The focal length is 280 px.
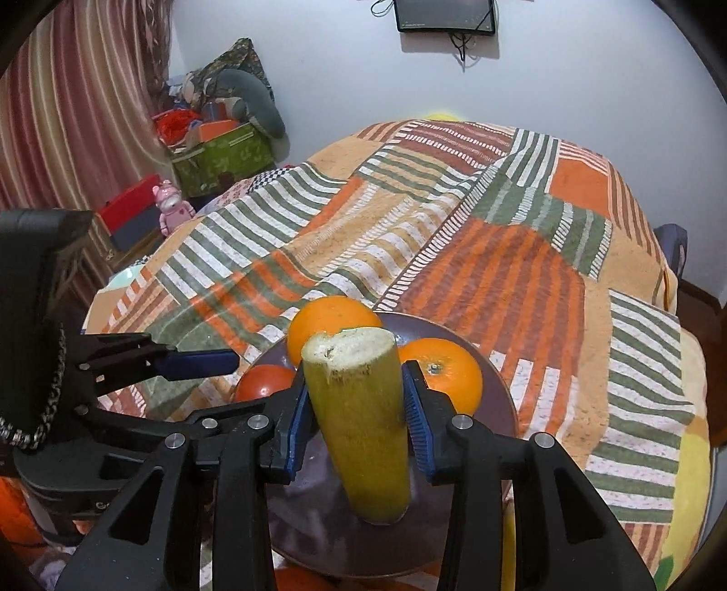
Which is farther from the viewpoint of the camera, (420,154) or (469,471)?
(420,154)

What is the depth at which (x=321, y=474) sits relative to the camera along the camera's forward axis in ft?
0.494

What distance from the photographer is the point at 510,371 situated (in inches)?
7.14

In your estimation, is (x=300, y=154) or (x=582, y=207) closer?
(x=582, y=207)

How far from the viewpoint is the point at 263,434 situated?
0.235 feet

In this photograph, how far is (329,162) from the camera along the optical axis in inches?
16.81

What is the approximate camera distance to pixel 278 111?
1271 millimetres

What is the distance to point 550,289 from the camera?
226 mm

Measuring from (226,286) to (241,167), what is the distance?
1.324m

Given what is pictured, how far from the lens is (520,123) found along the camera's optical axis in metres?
0.854

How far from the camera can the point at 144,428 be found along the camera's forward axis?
0.078 m

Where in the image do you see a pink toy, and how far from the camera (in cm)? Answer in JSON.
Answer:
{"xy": [171, 205], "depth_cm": 73.4}

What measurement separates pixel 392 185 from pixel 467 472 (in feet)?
1.319

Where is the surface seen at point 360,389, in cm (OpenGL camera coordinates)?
(0.1, -2.6, -8.0)

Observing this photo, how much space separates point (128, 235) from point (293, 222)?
0.804 m

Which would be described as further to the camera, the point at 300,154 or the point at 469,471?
the point at 300,154

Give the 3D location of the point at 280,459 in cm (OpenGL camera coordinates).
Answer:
(-2.1, -4.3, -6.6)

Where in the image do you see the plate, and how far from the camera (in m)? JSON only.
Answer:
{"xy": [500, 396], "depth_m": 0.159}

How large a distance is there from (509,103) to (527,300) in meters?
1.117
